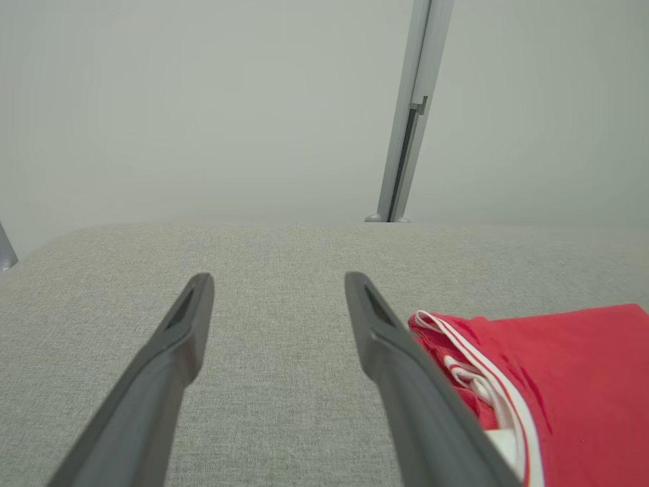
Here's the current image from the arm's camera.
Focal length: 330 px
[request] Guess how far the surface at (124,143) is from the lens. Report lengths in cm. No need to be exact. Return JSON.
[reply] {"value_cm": 68}
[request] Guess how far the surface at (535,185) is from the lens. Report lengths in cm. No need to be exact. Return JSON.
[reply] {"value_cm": 80}
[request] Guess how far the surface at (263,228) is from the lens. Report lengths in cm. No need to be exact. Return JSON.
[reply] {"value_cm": 45}
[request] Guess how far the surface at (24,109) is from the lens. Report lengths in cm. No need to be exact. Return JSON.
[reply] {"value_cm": 63}
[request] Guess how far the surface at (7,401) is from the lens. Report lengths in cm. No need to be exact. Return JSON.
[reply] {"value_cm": 19}
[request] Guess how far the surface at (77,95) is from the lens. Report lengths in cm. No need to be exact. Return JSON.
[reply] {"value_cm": 63}
